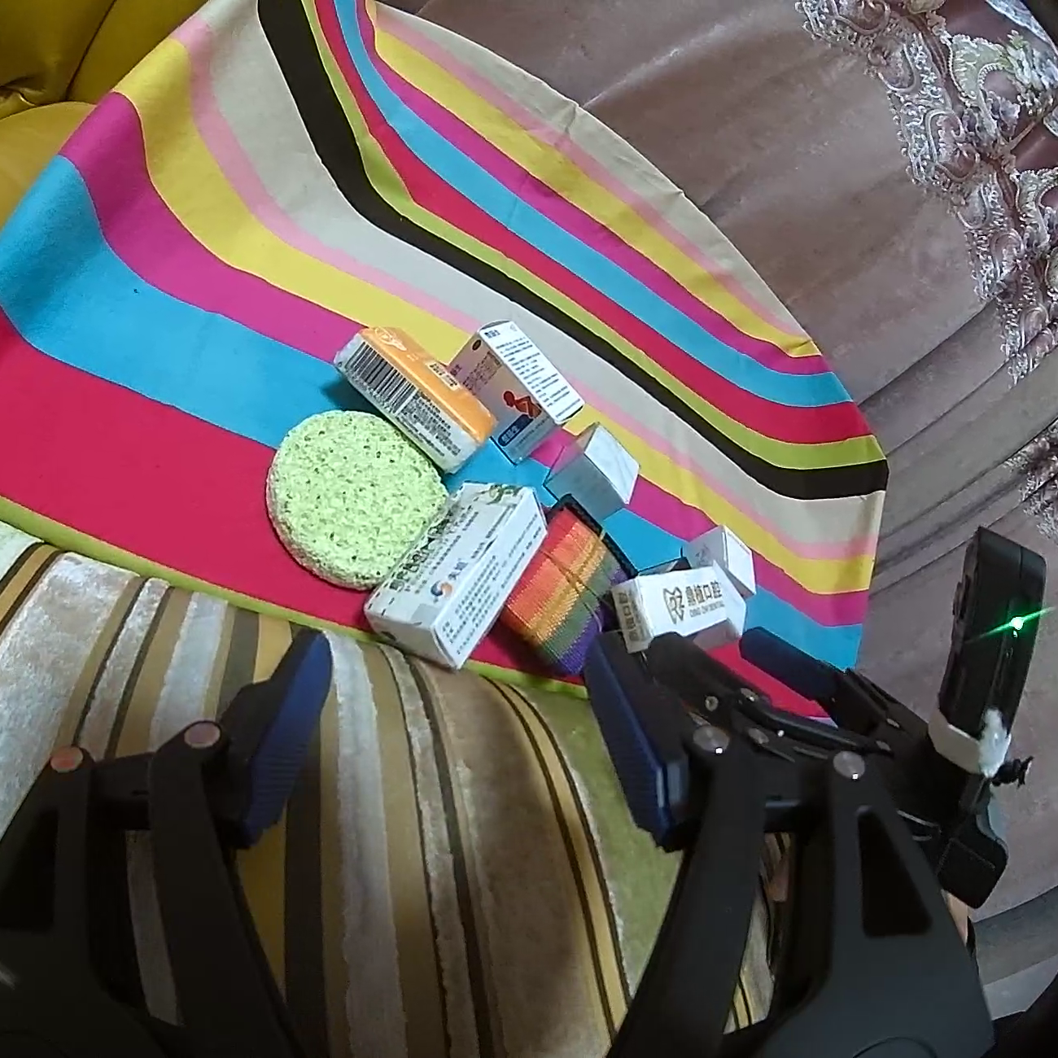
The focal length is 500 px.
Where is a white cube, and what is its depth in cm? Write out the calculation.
Pixel: (595, 468)
Opposite edges: (564, 450), (629, 501)
Apparent size = √((629 − 564)² + (501 − 450)²) = 83 px
Real size ≈ 4.6 cm
Distance from the camera = focal length × real size ÷ apparent size = 500 × 4.6 ÷ 83 = 27.7 cm
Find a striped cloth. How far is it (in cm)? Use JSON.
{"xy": [300, 174], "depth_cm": 26.9}
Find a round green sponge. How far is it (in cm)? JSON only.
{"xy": [351, 490], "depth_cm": 19.2}
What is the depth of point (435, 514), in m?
0.211
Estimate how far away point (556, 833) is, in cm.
11.7
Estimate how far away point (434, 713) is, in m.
0.137
